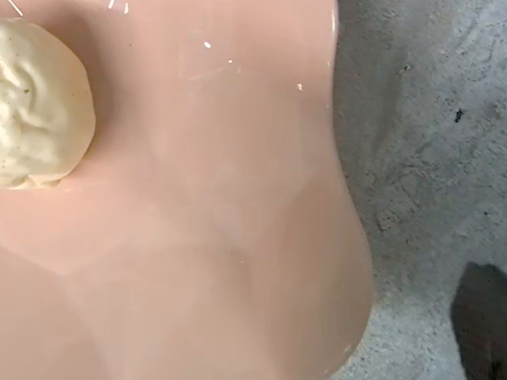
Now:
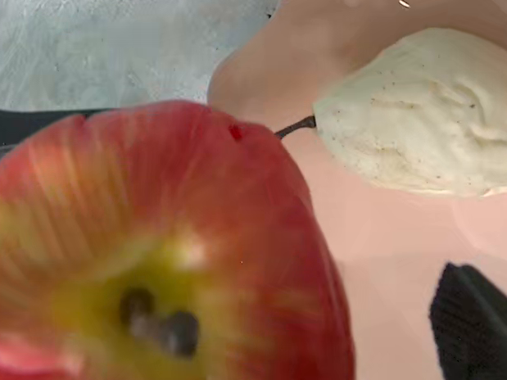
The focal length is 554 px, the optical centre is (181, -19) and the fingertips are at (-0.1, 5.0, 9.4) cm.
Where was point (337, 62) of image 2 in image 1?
out of view
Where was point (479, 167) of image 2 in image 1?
[16, 151]
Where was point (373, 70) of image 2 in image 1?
out of view
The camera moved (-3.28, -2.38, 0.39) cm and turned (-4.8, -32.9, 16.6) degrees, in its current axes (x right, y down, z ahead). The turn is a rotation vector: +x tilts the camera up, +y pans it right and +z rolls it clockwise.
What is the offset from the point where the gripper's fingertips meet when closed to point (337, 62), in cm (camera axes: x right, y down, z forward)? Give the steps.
Same point in image 1: out of view, so can't triangulate
Depth ≈ 27.9 cm
Right of the camera ≈ 7.8 cm
Down from the camera ≈ 3.8 cm
Offset = (right, down, depth) − fingertips = (7.8, 3.8, 27.9) − (-0.1, 5.0, 9.4) = (7.9, -1.2, 18.5) cm
Between the fingers? no
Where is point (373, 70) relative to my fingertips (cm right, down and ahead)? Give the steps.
Same point in image 1: out of view, so can't triangulate
Depth ≈ 21.9 cm
Right of the camera ≈ 7.6 cm
Down from the camera ≈ 3.3 cm
Offset = (right, down, depth) − fingertips = (7.6, 3.3, 21.9) − (-0.1, 5.0, 9.4) = (7.7, -1.7, 12.5) cm
Between the fingers? no
